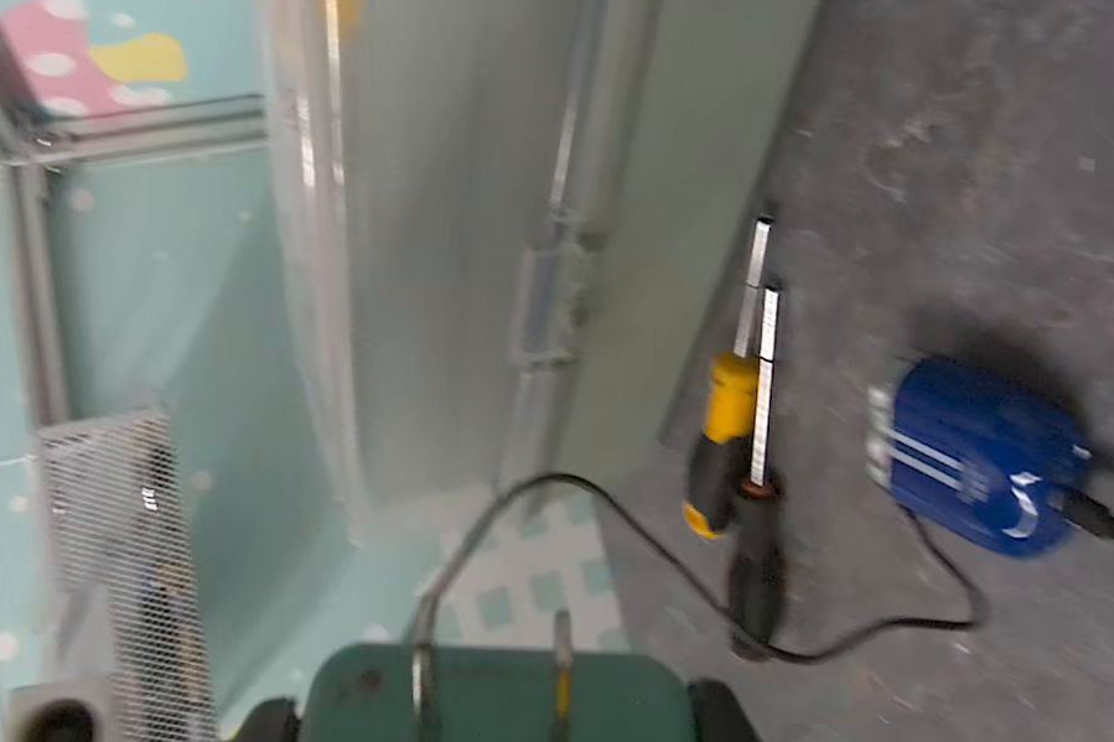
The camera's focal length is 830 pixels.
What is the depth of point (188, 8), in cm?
63.2
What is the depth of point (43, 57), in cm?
64.4
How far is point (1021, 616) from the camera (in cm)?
30.9
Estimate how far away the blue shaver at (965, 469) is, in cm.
27.3
